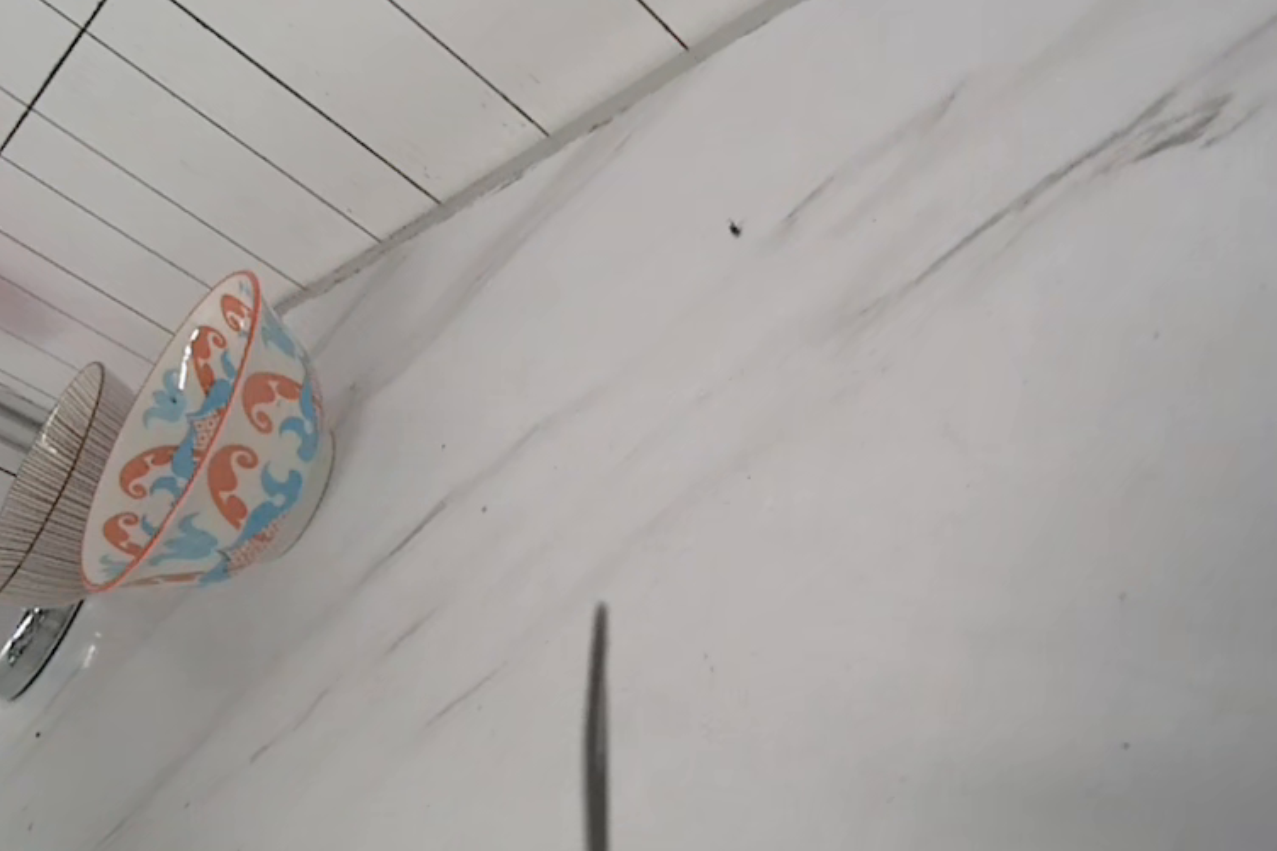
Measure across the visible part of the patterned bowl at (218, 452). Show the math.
Actual size ≈ 9.2 cm
Opposite edges: (153, 584), (289, 336)
Size in pixels = √((289 - 153)² + (584 - 336)²) = 283 px
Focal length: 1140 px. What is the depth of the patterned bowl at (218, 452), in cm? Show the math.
Depth = focal length × actual size / size in pixels = 1140 × 9.2 / 283 = 37.1 cm
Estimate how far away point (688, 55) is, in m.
0.402
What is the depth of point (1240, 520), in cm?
17.0
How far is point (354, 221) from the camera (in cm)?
54.5
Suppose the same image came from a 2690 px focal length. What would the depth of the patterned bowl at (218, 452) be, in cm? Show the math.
Depth = focal length × actual size / size in pixels = 2690 × 9.2 / 283 = 87.4 cm
